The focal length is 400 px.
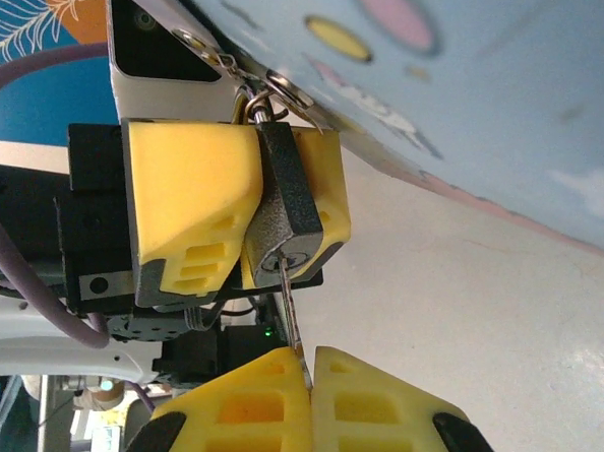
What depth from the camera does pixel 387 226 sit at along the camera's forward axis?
264 mm

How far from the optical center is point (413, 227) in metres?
0.23

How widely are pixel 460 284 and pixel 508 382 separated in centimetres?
4.8

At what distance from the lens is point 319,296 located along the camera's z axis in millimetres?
377

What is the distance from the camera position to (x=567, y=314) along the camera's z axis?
0.14 meters

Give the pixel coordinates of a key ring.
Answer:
[286,87]

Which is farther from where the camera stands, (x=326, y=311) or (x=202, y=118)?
(x=326, y=311)

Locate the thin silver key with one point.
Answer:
[291, 311]

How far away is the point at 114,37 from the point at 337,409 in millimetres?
145

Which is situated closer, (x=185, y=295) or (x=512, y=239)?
(x=185, y=295)

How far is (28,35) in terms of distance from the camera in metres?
0.53

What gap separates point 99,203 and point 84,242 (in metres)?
0.01

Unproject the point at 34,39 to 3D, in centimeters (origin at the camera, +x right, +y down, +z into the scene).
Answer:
(-36.6, -25.5, 53.7)

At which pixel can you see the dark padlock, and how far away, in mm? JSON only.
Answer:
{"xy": [286, 209], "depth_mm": 79}

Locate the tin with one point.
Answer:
(438, 113)

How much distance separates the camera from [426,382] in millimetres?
215

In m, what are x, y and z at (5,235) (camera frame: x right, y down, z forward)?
(-0.101, 0.003, 0.135)

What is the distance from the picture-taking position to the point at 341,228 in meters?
0.10

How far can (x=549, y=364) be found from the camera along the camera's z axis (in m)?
0.15

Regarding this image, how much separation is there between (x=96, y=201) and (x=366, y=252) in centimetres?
19.4
